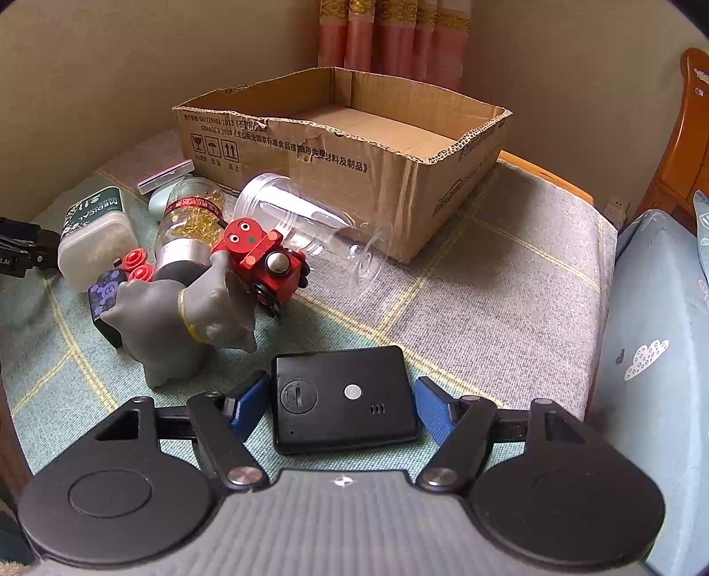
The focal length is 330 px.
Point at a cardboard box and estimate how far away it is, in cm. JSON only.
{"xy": [372, 146], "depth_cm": 16.5}
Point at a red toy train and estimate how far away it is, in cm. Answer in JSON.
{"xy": [274, 270], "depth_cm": 14.6}
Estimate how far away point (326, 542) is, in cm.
4.1
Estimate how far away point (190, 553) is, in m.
0.034
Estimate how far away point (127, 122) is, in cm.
34.9
